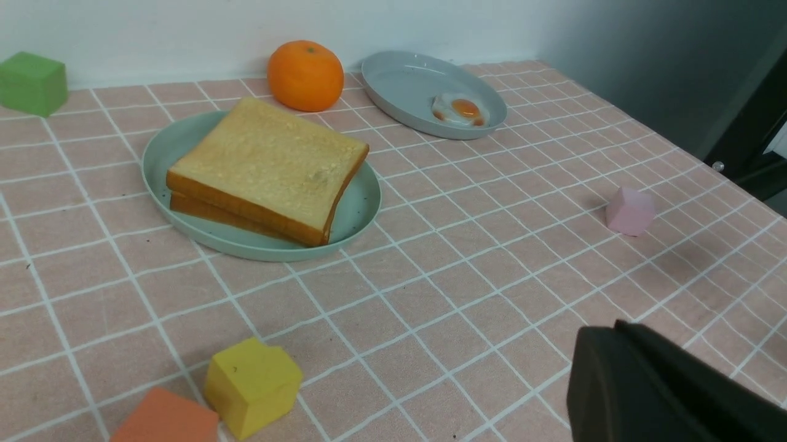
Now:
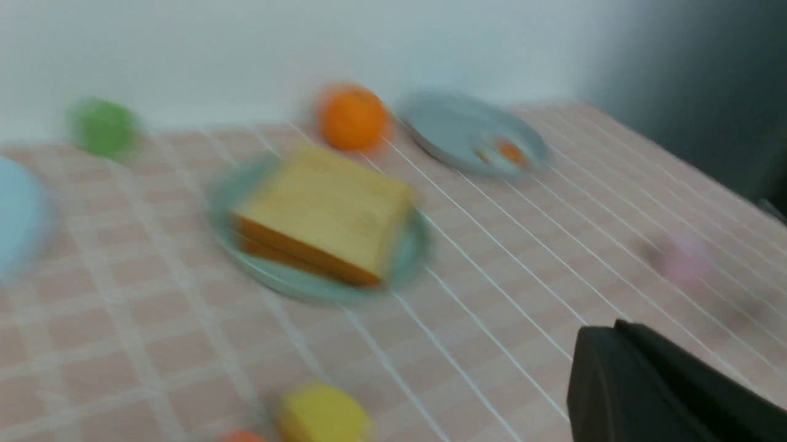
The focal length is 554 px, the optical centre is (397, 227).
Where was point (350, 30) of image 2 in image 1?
out of view
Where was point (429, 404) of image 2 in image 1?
[374, 361]
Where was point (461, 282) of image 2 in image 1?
[411, 238]
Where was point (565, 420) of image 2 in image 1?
[513, 372]
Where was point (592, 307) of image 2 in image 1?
[541, 260]
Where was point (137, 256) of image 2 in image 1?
[57, 213]
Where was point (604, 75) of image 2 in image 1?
[561, 32]
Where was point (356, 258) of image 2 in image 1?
[298, 212]
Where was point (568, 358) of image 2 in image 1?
[518, 312]
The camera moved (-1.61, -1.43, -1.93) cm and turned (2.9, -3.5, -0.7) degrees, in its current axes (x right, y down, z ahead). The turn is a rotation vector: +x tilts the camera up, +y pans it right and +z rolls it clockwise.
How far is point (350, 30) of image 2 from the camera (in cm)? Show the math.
In image 1: out of view, so can't triangulate
Estimated depth ≈ 58.2 cm
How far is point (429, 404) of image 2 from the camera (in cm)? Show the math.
In image 1: (374, 361)
Lens distortion: small
Without the rotation = (374, 361) rotated by (-2.9, 3.5, 0.7) degrees = (406, 391)
Parallax in x = 406 - 429 = -23 px
Pixels from centre = 406 - 397 = 9 px
Depth = (focal length * move right - pixels from centre * move ahead) / parallax = (554 * (-1.61) - 9 * (-1.93)) / (-23) = (-891.94 - (-17.37)) / (-23) = -874.57 / (-23) = 38.0 cm
